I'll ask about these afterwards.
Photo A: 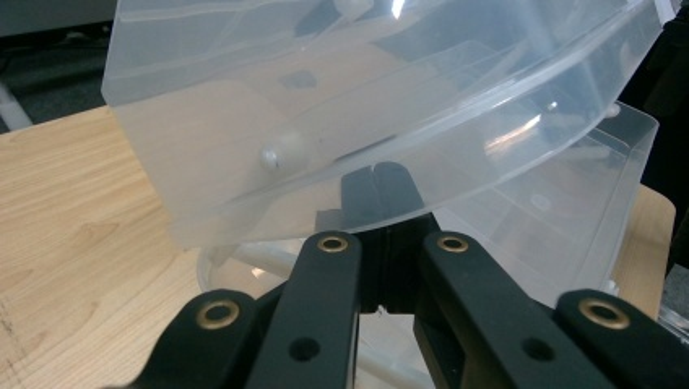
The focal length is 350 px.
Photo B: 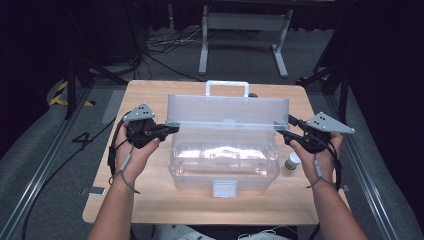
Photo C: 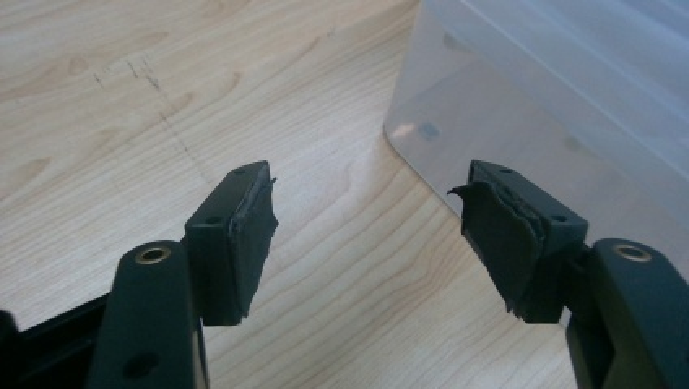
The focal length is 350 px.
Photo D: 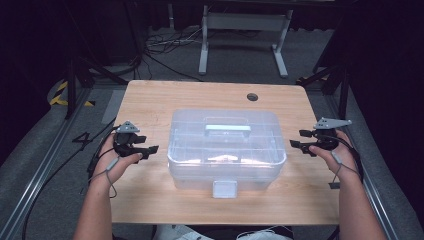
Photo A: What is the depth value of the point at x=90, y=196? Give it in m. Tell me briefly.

0.328 meters from the camera.

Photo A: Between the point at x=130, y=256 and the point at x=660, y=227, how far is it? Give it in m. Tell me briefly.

~0.593 meters

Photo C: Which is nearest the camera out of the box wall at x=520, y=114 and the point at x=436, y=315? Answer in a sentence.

The box wall at x=520, y=114 is in front.

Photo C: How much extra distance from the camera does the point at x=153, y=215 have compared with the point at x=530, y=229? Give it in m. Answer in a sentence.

The gap is 0.101 meters.

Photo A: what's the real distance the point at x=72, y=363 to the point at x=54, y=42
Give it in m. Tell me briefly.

2.008 meters or so.

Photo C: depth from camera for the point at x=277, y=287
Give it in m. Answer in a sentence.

The camera is 0.169 meters from the point at x=277, y=287.

